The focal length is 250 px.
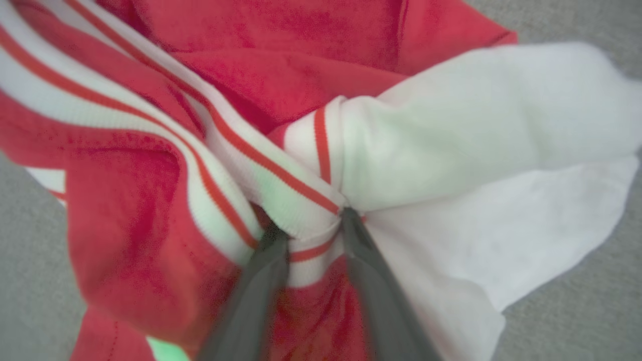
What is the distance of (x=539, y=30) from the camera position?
10.3 cm

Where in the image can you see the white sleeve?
(477, 130)

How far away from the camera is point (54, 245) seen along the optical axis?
0.124m

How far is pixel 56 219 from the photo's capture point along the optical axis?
0.124m

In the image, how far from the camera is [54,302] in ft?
0.404

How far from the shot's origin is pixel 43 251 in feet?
0.411

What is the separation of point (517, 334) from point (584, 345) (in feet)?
0.100

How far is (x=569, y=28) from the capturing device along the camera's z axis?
102 mm

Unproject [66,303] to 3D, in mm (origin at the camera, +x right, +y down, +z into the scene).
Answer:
(-131, 68, 122)

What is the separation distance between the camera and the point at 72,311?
0.121m

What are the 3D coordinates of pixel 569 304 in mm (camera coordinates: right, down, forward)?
(103, 54, 95)

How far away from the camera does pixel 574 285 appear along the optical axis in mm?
95
